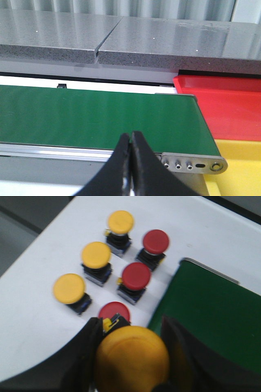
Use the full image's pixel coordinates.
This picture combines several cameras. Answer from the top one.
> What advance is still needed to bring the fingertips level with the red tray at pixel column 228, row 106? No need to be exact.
344 millimeters.
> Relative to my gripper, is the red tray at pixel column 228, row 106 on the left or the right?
Right.
